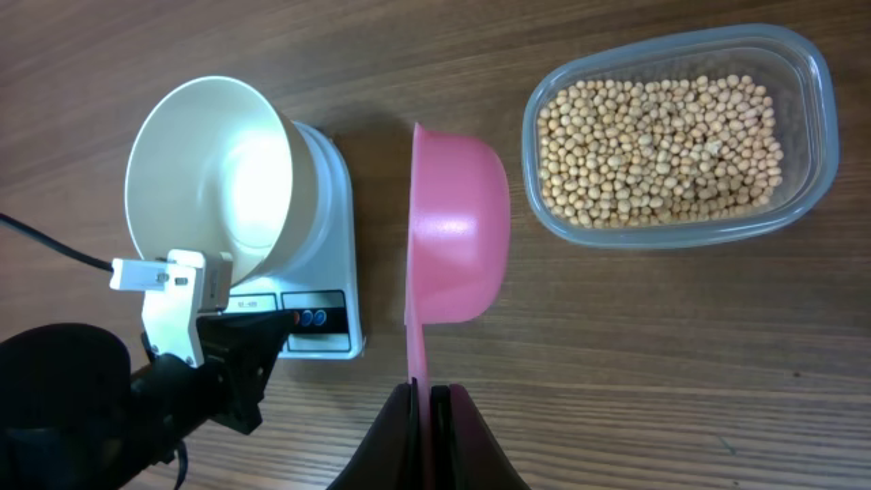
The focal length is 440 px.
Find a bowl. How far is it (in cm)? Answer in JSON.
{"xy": [757, 49], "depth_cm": 24.5}
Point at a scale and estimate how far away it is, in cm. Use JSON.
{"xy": [309, 287], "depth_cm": 39.2}
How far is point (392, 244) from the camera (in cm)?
39.1
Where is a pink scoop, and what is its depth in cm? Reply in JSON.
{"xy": [455, 283], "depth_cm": 10.5}
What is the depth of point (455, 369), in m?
0.37
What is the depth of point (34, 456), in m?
0.20
